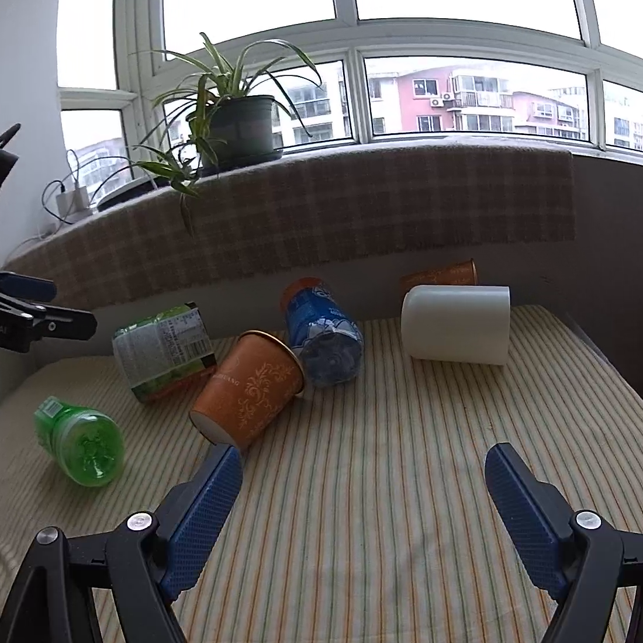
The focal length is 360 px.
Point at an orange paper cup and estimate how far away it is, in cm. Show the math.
Location: (259, 377)
Edges: (218, 365), (273, 418)
Span in the image = √((273 - 218)² + (418 - 365)²) = 76 px
Actual span ≈ 5.9 cm
Depth = focal length × actual span / span in the image = 360 × 5.9 / 76 = 27.9 cm
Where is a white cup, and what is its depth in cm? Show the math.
Location: (463, 324)
Edges: (401, 323), (509, 326)
Span in the image = √((509 - 401)² + (326 - 323)²) = 108 px
Actual span ≈ 9.4 cm
Depth = focal length × actual span / span in the image = 360 × 9.4 / 108 = 31.3 cm
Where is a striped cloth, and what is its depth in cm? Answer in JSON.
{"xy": [366, 575], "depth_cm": 17.8}
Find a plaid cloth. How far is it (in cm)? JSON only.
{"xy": [314, 208], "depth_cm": 39.2}
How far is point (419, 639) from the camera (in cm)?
14.1
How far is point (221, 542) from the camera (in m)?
0.20
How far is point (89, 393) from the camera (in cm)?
35.5
